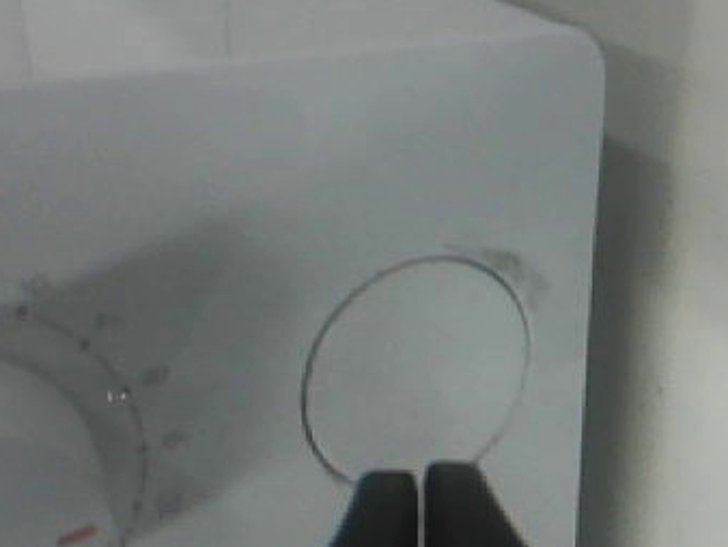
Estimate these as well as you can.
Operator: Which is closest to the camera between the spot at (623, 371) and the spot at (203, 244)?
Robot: The spot at (203, 244)
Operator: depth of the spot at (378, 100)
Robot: 13.3 centimetres
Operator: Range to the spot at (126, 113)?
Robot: 12.1 centimetres
